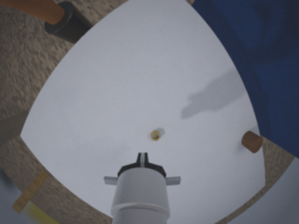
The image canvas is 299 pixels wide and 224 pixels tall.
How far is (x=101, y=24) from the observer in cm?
19.7

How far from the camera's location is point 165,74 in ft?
0.757

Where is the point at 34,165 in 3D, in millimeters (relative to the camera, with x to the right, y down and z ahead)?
(-1983, 933, 1330)

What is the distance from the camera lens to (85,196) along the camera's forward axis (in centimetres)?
31.1

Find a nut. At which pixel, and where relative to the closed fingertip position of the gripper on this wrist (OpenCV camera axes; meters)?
(155,138), offset (0.023, -0.015, 0.074)

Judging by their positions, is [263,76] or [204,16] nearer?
[263,76]

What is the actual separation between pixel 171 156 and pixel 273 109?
622mm

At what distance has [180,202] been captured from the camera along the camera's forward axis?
13.04 inches

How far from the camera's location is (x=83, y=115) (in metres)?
0.243

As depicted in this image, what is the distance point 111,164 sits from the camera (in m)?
0.277

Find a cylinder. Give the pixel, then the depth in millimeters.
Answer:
(251, 141), 238 millimeters

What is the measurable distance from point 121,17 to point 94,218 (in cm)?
299.9

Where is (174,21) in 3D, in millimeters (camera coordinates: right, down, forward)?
(51, -185, 203)

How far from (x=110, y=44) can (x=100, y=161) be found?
0.267 metres

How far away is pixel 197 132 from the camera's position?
0.265m

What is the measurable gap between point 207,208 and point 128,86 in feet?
1.784

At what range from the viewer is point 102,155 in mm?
270

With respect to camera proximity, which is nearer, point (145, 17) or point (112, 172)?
point (145, 17)

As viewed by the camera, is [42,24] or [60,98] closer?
[60,98]
